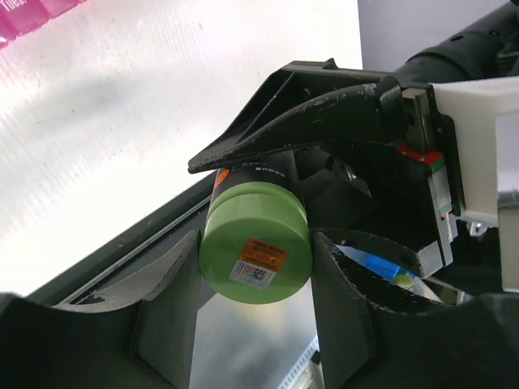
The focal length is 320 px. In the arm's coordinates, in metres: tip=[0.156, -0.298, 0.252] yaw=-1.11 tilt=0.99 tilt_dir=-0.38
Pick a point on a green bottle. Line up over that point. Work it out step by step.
Green bottle: pixel (255, 255)
Spot straight below the gripper: (257, 236)
Offset right in the picture ~ -0.013 m
Offset up in the picture ~ -0.002 m
Picture right, in the arm's axes = (cos(yaw), sin(yaw)) = (cos(-1.11), sin(-1.11)) = (0.445, -0.896)
Picture up, in the arm's axes = (-sin(yaw), cos(yaw)) = (0.896, 0.445)
Move = offset right * picture right + offset up * picture up = -0.013 * (0.445, -0.896) + (-0.002) * (0.896, 0.445) = (-0.008, 0.011) m
Goal = tip + move = (0.156, -0.298) + (-0.008, 0.011) = (0.148, -0.287) m
Length of the move = sqrt((-0.008)**2 + 0.011**2) = 0.014 m
Lined up before the move (within 0.02 m)? 0.014 < 0.02, so yes
